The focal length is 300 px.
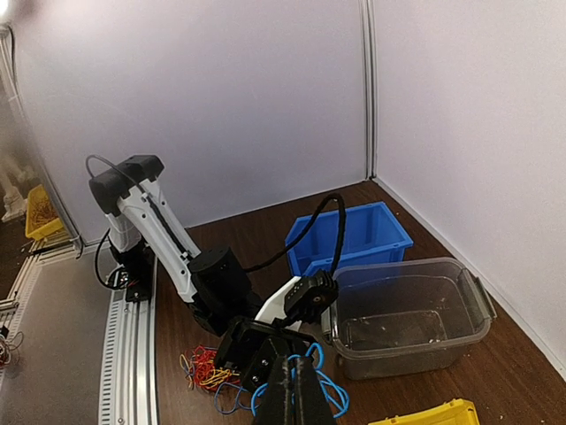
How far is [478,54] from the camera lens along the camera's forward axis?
0.446 meters

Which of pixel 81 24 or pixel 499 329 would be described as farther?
pixel 81 24

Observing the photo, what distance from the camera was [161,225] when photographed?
379 millimetres

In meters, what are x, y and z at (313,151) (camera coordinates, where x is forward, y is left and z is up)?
(0.924, -0.081, 0.183)

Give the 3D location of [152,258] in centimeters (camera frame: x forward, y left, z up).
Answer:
(75.6, 36.8, -12.9)

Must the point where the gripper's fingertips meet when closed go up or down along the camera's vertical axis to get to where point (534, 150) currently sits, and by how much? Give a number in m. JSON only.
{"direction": "up", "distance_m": 0.159}

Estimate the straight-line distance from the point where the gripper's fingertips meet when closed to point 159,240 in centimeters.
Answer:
32.8

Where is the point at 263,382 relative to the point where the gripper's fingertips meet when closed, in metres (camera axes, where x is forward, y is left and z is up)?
(0.168, 0.025, -0.113)

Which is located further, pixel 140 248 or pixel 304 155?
pixel 304 155

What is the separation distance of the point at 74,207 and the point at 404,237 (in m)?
0.912

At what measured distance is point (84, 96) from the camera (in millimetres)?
625

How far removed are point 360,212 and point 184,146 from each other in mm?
504

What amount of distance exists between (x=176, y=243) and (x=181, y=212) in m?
0.540

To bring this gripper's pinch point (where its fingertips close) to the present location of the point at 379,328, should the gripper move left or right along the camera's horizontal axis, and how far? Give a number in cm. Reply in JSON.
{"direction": "right", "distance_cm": 17.4}

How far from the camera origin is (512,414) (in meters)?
0.319

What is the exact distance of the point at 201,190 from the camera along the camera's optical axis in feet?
2.881

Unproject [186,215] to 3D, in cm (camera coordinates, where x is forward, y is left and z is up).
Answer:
(90.5, 31.7, -1.6)

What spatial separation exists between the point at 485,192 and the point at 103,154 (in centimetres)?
96.4

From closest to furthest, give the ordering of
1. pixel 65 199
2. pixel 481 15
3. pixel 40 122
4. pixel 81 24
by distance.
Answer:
pixel 481 15, pixel 81 24, pixel 40 122, pixel 65 199

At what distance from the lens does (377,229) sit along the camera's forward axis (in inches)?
27.04

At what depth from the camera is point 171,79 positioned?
2.254 feet

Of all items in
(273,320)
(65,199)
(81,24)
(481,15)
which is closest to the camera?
(273,320)

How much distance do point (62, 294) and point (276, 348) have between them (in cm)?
74.9

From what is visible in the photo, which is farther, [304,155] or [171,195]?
[304,155]

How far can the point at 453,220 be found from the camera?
2.206 feet

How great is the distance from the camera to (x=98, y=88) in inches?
24.83

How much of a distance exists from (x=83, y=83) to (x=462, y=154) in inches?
37.17
